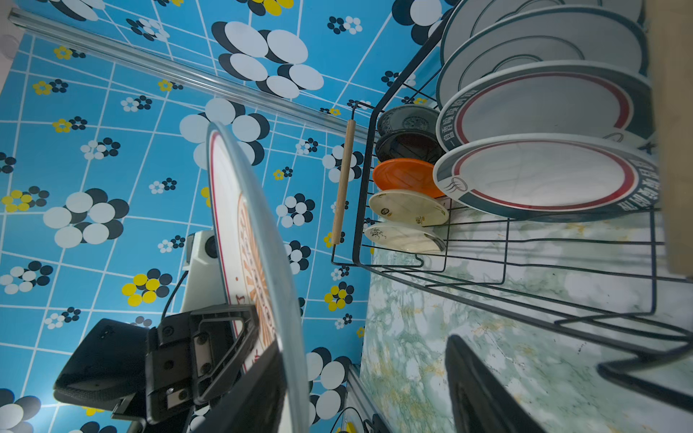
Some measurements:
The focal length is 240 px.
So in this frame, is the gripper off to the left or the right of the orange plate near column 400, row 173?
left

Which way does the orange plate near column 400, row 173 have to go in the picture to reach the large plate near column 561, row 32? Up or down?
up

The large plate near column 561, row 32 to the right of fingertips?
yes

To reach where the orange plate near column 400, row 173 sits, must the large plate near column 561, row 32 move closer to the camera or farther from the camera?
farther

